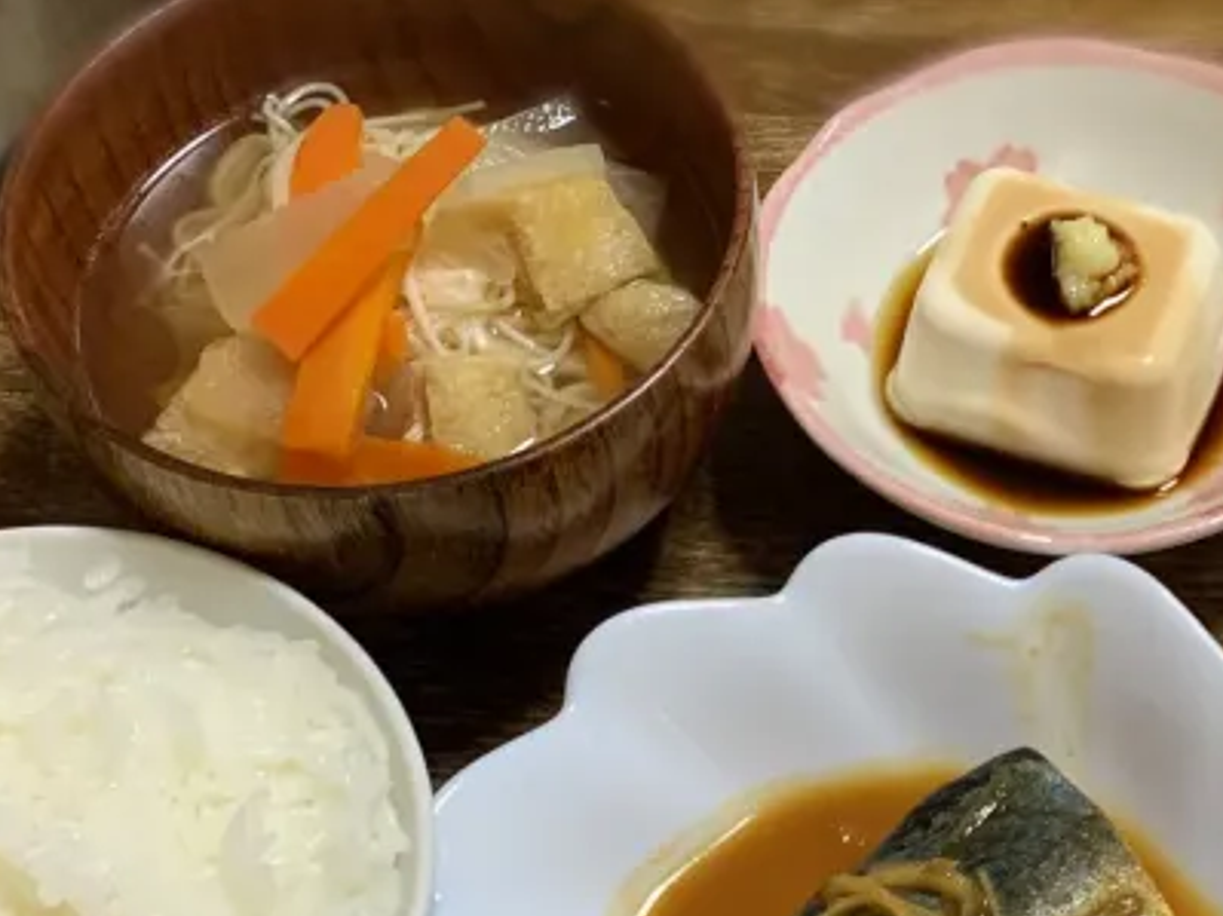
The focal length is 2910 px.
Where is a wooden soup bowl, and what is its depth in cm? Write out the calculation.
Position in the image: (393, 68)
Edges: (44, 117), (737, 375)
Apparent size = √((737 - 44)² + (375 - 117)²) = 739 px
True size ≈ 11.5 cm
Depth = focal length × true size / apparent size = 2910 × 11.5 / 739 = 45.3 cm
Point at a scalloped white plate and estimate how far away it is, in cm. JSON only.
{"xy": [945, 703], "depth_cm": 45.4}
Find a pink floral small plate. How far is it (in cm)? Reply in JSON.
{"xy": [1104, 148], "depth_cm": 52.5}
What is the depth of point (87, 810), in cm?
40.6
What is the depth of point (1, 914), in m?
0.401
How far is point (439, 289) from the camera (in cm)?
46.3
